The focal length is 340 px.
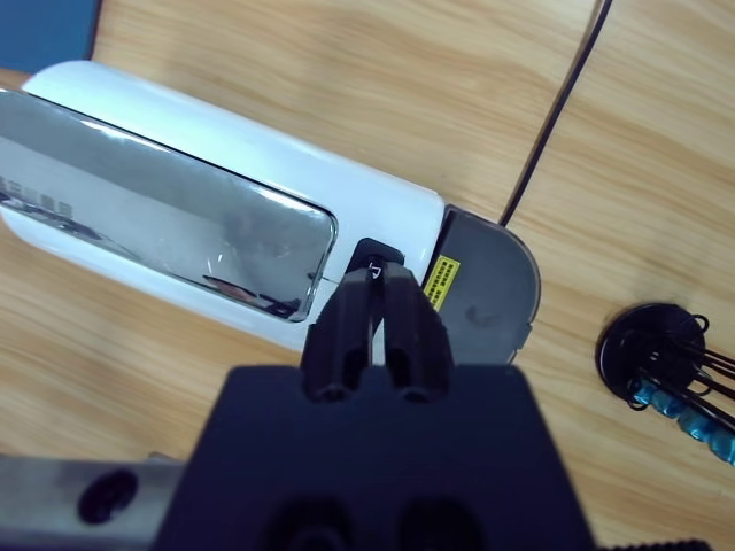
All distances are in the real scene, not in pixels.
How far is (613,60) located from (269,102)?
1.080ft

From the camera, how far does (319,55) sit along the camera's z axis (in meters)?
0.325

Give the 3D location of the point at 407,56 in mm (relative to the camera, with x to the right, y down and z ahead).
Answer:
(29, -221, 322)

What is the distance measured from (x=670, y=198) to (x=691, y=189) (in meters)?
0.023

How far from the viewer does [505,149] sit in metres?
0.331

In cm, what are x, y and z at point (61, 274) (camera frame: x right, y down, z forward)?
(-35.4, -1.7, 37.6)

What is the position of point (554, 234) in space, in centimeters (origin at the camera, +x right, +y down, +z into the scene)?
(17.9, -5.6, 34.3)

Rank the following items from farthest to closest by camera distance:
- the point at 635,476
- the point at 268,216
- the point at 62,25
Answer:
the point at 635,476 > the point at 62,25 > the point at 268,216

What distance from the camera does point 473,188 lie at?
1.113 feet

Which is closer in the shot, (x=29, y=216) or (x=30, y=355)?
(x=29, y=216)

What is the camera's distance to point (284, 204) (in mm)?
137

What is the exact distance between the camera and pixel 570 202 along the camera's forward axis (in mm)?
337

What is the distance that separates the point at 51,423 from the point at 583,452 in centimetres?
64.0

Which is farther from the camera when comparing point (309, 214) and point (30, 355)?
point (30, 355)

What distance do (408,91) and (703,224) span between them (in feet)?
1.054

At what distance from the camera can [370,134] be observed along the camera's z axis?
1.101 feet

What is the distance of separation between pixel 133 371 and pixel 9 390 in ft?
0.590

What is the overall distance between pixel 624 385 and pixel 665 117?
26.7 cm

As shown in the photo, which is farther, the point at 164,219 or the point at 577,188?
the point at 577,188

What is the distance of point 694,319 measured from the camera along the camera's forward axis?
34.1cm

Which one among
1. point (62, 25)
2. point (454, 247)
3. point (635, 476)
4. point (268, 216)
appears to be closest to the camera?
point (268, 216)

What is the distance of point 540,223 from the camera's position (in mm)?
342

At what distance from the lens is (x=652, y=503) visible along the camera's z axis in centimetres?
39.2
